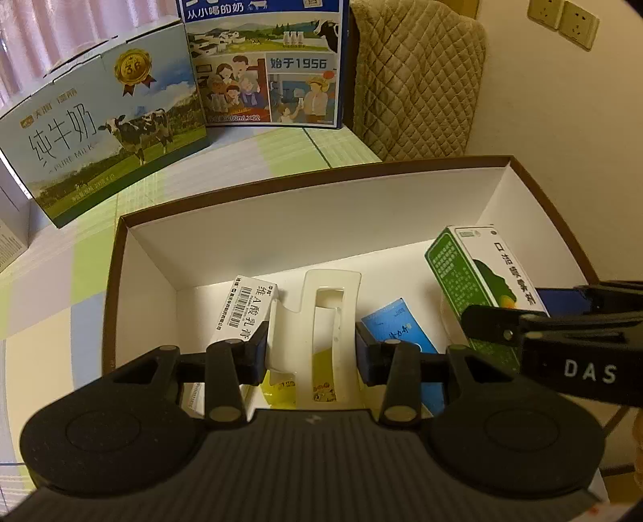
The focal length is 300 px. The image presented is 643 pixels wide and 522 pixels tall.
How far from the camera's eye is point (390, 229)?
0.912 ft

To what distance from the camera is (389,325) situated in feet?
0.85

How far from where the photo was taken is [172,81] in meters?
0.30

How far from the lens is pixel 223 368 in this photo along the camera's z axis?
81 mm

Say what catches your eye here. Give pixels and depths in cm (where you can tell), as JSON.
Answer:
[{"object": "small white carton", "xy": [251, 308], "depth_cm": 23.2}, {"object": "white plastic clip", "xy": [326, 317]}]

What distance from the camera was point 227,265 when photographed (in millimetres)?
265

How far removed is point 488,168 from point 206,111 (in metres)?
0.40

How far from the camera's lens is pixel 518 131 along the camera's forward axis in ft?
1.89

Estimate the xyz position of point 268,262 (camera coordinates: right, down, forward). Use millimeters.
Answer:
(-41, 6, 275)

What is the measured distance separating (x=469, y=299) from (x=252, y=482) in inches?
5.99

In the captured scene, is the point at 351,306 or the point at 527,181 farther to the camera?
the point at 527,181

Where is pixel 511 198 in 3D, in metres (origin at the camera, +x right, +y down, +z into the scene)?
(0.194, -0.056, 0.244)

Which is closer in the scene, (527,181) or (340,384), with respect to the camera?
(340,384)

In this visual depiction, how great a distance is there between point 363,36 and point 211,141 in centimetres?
30.7

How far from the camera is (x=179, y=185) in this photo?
36.8 cm

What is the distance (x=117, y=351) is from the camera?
144mm

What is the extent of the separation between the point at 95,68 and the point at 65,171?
0.14m

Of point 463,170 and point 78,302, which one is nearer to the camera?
point 463,170
